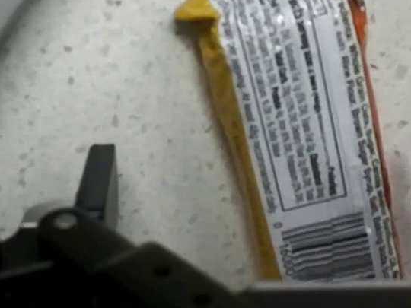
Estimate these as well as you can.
camera range to the bar at (302, 115) ... 147 mm
viewer distance to the point at (364, 192) ... 157 mm
Distance (the point at (381, 272), the bar at (302, 115)) ... 54 mm
the point at (381, 165) z distance from camera ... 157 mm
depth at the point at (329, 70) ... 143 mm
distance camera to the point at (350, 54) ... 143 mm
estimated depth of the point at (296, 160) ... 152 mm
the point at (381, 272) distance from viewpoint ... 168 mm
